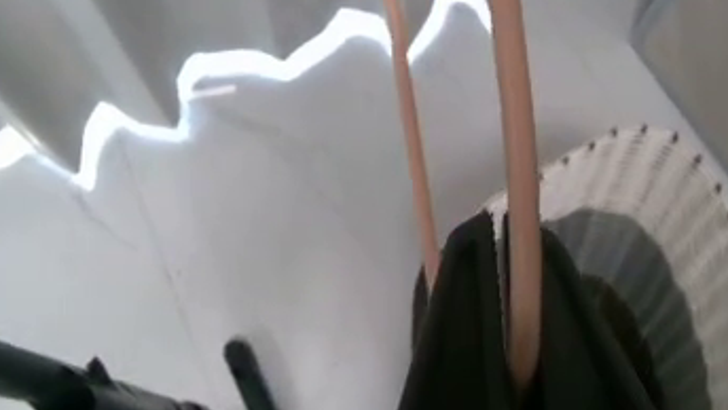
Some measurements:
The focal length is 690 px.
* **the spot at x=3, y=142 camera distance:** 116.5 centimeters
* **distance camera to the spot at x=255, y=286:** 109.4 centimeters
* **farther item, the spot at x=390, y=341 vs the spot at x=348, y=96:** the spot at x=348, y=96
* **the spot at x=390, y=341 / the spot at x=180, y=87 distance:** 53.4 centimeters
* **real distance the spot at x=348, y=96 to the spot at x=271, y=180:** 20.3 centimeters
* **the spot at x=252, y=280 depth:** 109.9 centimeters
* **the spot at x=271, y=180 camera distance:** 116.3 centimeters
